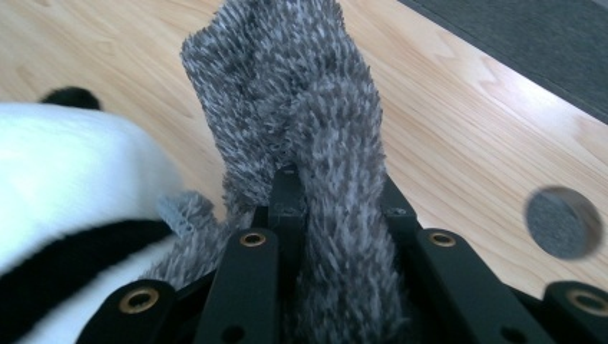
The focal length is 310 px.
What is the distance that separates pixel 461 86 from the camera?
0.237 metres

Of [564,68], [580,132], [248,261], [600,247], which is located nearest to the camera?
[248,261]

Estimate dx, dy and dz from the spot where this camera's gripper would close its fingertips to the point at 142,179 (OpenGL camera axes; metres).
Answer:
(-0.077, 0.003, -0.019)

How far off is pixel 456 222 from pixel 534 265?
5.3cm

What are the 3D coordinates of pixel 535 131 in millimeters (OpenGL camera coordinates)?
(169, 30, -225)

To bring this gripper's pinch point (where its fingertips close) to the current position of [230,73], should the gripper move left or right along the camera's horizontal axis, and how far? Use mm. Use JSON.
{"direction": "left", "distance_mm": 39}

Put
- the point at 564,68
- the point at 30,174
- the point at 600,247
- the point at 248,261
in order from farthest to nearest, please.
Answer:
the point at 564,68 > the point at 600,247 > the point at 30,174 > the point at 248,261

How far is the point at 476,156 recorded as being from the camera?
0.220m

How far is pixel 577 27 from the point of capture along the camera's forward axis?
1035 mm

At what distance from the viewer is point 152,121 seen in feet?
0.765

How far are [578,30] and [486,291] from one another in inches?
55.28

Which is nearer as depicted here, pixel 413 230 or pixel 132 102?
pixel 413 230

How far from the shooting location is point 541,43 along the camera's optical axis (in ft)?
3.350

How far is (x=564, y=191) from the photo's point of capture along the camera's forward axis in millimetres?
213

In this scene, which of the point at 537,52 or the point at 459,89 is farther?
the point at 537,52

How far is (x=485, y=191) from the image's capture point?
21.2 centimetres

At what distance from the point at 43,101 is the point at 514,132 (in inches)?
11.61

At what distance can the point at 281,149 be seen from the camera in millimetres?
109

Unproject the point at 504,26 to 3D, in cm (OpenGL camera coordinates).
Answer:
(67.8, 49.1, -104.4)

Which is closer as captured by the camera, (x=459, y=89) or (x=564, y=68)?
(x=459, y=89)

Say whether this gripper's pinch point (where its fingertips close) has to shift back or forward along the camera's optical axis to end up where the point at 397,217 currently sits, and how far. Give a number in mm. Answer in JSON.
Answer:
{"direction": "back", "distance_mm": 35}

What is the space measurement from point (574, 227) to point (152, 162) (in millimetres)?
263

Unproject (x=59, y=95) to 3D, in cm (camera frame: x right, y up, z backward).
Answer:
(-12.8, 4.0, -16.3)

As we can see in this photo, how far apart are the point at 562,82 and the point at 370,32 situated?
1067mm

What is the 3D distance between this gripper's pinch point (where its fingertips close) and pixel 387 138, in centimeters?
12.8

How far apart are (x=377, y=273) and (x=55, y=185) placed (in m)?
0.117

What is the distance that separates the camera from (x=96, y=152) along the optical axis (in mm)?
126
